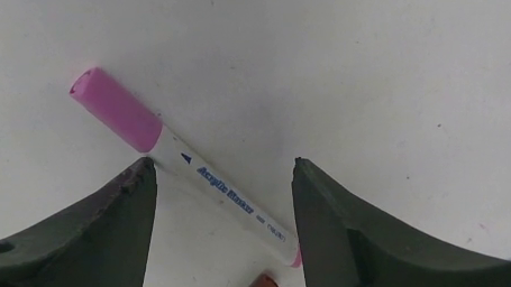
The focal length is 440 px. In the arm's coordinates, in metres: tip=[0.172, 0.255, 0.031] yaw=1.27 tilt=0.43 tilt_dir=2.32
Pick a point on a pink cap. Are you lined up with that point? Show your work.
Pink cap: pixel (96, 90)
Where the gripper would land: (215, 143)
Offset right in the image ≈ -0.038 m
Offset up in the image ≈ 0.029 m
Image right, in the arm's axes = (cos(yaw), sin(yaw)) = (cos(1.27), sin(1.27)) = (0.296, 0.955)
Image up, in the arm's axes = (-sin(yaw), cos(yaw)) = (-0.955, 0.296)
Move = offset right × image right + offset up × image up = -0.038 × (0.296, 0.955) + 0.029 × (-0.955, 0.296) = (-0.039, -0.028) m
Target = tip + move = (0.172, 0.255) + (-0.039, -0.028) = (0.133, 0.227) m
Length of the move = √((-0.039)² + (-0.028)²) = 0.048 m
Lined up (within 0.02 m)? 0.048 ≥ 0.02, so no
